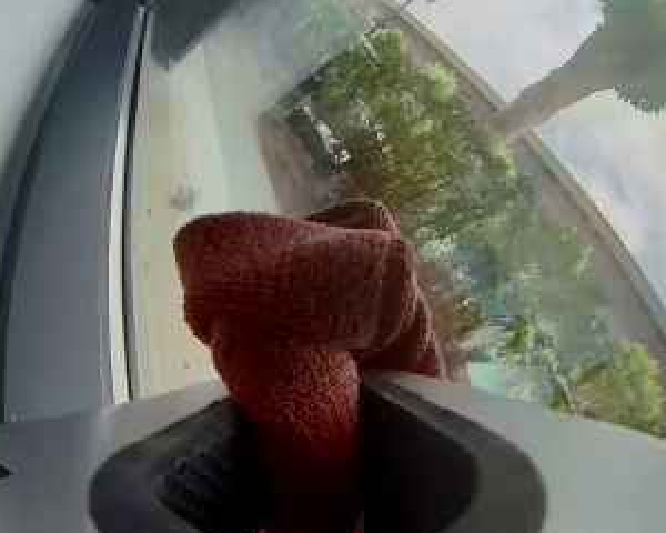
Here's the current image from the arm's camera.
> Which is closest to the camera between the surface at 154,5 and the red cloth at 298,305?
The closer one is the red cloth at 298,305.
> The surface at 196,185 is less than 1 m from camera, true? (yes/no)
Yes
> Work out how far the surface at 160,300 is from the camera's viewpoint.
The surface at 160,300 sits about 0.368 m away.
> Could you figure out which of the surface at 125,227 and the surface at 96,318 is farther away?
The surface at 125,227, I'd say.
